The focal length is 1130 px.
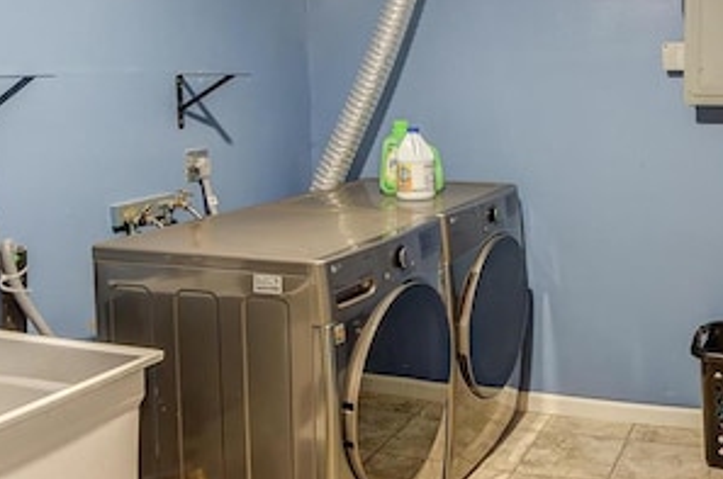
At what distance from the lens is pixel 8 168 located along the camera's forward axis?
106 inches

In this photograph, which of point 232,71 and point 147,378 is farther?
point 232,71

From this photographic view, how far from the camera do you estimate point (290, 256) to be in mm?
2494

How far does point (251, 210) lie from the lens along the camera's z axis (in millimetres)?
3322

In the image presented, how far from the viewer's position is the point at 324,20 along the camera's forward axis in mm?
4248

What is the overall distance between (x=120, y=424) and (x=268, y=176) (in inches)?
76.9

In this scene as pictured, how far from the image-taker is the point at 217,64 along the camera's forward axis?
3.62 m

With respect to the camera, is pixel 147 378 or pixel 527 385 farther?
pixel 527 385

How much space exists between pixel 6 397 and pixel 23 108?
77cm

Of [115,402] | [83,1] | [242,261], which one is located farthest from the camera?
[83,1]

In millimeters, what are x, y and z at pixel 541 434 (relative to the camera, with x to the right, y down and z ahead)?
(637, 692, 4013)

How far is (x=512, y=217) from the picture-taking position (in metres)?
3.96

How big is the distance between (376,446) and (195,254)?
25.4 inches

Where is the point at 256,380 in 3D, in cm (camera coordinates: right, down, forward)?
(-24, 32, 253)

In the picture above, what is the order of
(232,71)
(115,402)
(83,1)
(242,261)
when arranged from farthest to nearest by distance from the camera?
(232,71) > (83,1) > (242,261) > (115,402)

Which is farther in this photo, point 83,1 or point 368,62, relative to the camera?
point 368,62

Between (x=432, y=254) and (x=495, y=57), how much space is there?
1266 mm

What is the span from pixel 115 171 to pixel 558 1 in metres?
1.74

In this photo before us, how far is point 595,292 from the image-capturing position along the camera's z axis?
162 inches

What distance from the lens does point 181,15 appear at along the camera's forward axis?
341 centimetres

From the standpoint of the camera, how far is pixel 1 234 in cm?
263

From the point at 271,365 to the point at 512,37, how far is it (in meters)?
1.98

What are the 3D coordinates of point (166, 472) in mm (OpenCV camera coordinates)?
(-471, 565, 2683)
